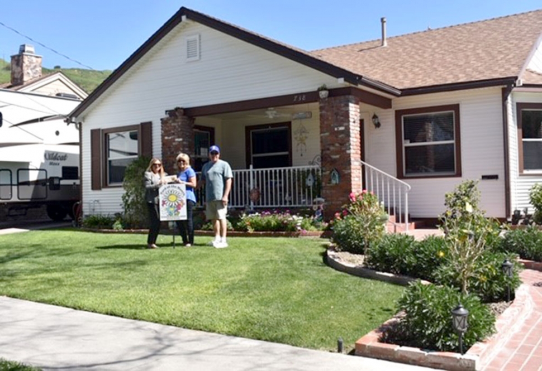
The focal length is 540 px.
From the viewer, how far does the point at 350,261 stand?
7598 mm

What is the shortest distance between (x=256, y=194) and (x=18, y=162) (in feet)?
25.8

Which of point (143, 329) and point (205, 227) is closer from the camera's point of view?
point (143, 329)

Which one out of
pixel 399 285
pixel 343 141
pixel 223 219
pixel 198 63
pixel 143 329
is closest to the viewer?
pixel 143 329

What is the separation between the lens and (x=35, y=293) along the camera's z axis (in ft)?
21.2

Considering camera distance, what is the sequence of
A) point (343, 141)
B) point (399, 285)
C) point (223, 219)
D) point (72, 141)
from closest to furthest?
1. point (399, 285)
2. point (223, 219)
3. point (343, 141)
4. point (72, 141)

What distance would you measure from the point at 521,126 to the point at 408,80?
2751 mm

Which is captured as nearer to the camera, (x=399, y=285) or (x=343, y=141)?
(x=399, y=285)

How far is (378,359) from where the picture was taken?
4352 millimetres

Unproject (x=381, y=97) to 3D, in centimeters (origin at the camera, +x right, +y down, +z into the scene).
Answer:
(257, -204, 1247)

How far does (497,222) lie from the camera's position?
753 cm

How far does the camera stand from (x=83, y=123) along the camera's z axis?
15992 mm

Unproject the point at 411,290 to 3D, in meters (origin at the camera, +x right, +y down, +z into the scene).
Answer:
(1.29, 0.97, 4.91)

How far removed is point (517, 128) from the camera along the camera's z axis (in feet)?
39.8

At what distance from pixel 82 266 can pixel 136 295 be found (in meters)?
2.20

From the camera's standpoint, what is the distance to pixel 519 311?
525cm

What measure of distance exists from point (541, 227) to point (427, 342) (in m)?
7.18

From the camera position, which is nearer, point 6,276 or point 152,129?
point 6,276

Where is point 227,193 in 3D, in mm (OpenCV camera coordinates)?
(-756, 146, 9352)

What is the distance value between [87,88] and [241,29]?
175ft

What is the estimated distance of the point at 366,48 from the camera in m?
16.9

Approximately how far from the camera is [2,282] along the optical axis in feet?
23.1

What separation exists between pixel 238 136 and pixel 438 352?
1241 cm
